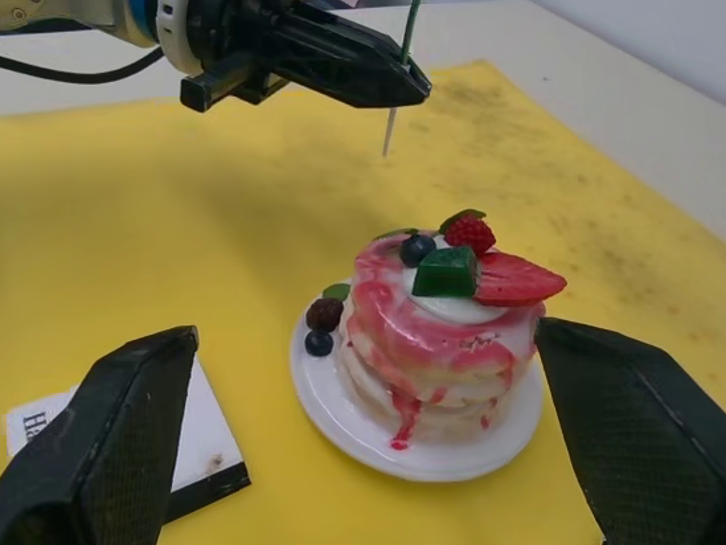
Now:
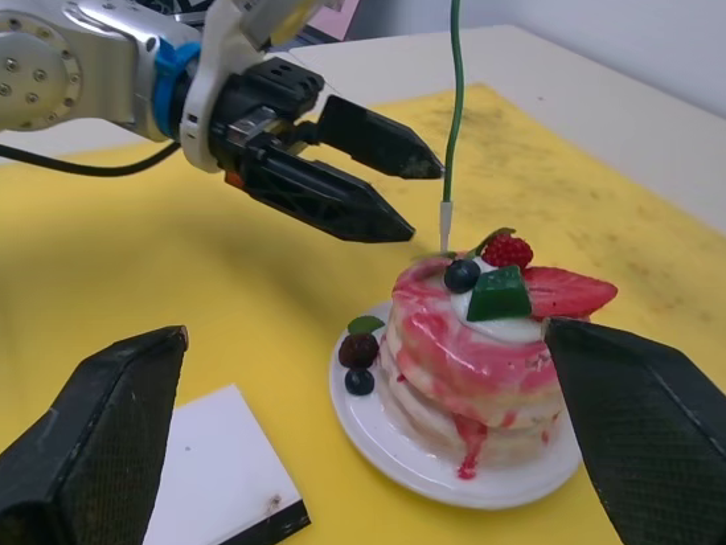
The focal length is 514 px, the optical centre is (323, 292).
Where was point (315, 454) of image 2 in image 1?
[262, 417]
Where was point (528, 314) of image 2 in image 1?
[471, 295]
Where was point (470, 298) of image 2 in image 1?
[416, 272]
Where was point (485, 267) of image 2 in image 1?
[442, 245]
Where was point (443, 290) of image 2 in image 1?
[398, 263]
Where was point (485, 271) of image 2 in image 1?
[439, 249]
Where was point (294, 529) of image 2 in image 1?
[233, 489]
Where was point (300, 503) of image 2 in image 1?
[242, 464]
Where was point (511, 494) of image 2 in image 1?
[445, 467]
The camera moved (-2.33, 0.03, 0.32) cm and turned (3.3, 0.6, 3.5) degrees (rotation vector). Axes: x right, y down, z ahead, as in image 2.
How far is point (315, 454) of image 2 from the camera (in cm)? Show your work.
In image 1: (262, 417)
Lens distortion: small
With the camera's turn undone = (262, 417) rotated by (-3.3, -0.6, -3.5) degrees = (264, 453)
Shift in x = 264 − 315 = -51 px
Pixels from centre = 264 − 323 = -59 px
Depth = (focal length × move right − pixels from centre × move ahead) ÷ shift = (514 × (-2.33) − (-59) × 0.32) ÷ (-51) = (-1197.62 − (-18.88)) ÷ (-51) = -1178.74 ÷ (-51) = 23.1 cm
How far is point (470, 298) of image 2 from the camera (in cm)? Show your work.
In image 1: (416, 272)
Lens distortion: small
With the camera's turn undone = (416, 272) rotated by (-3.3, -0.6, -3.5) degrees = (410, 296)
Shift in x = 410 − 470 = -60 px
Pixels from centre = 410 − 323 = 87 px
Depth = (focal length × move right − pixels from centre × move ahead) ÷ shift = (514 × (-2.33) − 87 × 0.32) ÷ (-60) = (-1197.62 − 27.84) ÷ (-60) = -1225.46 ÷ (-60) = 20.4 cm
